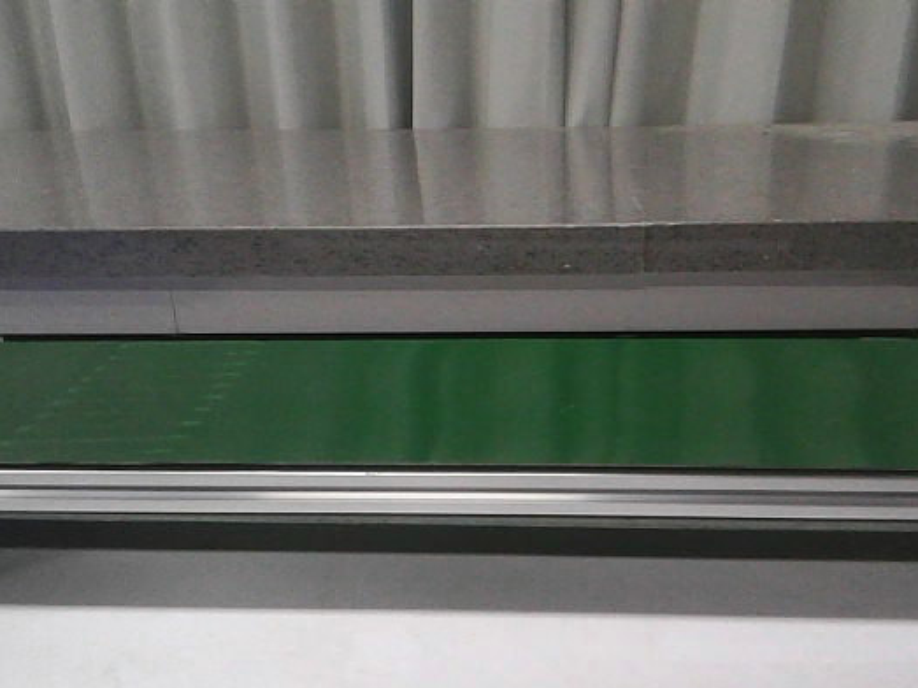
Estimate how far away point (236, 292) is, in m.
0.69
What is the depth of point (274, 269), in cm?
66.9
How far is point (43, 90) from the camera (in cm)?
132.2
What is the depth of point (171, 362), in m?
0.47
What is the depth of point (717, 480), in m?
0.35
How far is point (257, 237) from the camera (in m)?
0.66
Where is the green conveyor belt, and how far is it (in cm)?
(690, 402), 40.5 cm
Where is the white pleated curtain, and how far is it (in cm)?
(9, 65), 126.0 cm
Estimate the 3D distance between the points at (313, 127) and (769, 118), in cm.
65.1
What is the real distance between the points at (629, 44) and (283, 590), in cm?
101.6
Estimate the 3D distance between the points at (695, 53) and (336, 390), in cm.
102.1
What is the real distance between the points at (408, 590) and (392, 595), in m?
0.008
